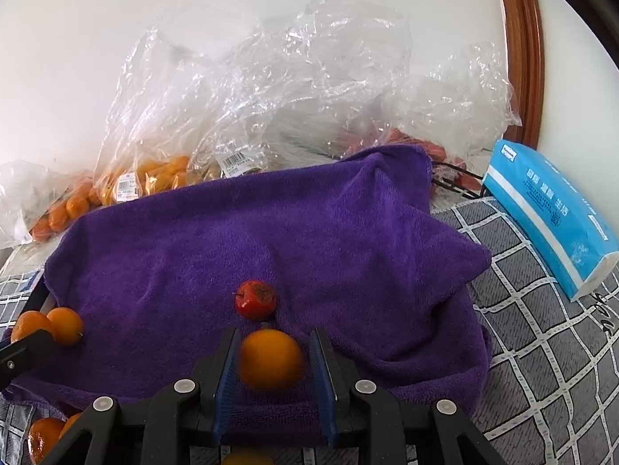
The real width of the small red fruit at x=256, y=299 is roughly 24 mm.
